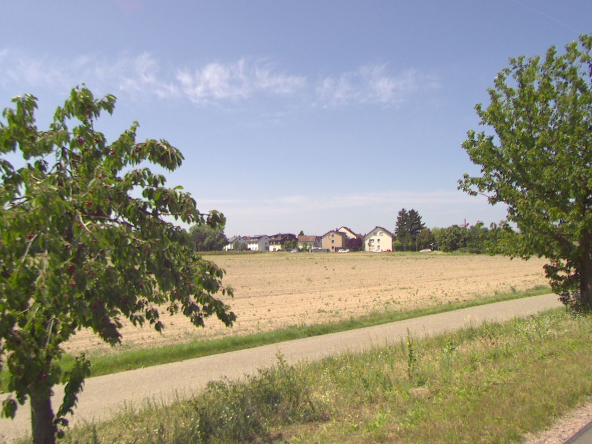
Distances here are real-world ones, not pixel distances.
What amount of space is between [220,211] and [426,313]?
16.0 m

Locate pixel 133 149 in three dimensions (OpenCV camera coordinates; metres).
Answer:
(-1.62, -0.69, 4.84)

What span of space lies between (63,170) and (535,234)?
13691mm

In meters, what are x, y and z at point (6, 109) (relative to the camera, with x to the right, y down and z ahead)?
(-2.69, -1.01, 4.44)

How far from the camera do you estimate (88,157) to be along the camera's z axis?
4502mm

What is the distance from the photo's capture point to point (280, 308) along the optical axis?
69.3 ft

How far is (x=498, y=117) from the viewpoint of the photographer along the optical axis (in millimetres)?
14620

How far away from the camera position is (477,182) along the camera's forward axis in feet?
54.5

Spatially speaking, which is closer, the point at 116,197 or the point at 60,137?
the point at 60,137

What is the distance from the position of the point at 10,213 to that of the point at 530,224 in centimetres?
1535

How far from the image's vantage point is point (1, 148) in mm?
5433

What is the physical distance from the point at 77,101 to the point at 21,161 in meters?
1.69

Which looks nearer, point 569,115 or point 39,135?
point 39,135

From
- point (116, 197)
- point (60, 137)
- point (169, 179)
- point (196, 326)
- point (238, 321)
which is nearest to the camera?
point (60, 137)

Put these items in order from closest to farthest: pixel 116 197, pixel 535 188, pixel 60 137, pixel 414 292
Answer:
pixel 60 137, pixel 116 197, pixel 535 188, pixel 414 292

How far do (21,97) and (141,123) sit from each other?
5.13ft

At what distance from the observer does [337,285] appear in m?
32.3

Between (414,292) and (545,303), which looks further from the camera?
(414,292)

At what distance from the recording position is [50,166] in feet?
15.2

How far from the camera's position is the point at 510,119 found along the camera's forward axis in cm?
1410

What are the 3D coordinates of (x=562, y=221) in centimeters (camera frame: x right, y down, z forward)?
(720, 0, 1400)

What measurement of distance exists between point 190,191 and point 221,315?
14.2m

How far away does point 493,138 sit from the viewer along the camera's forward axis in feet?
48.6
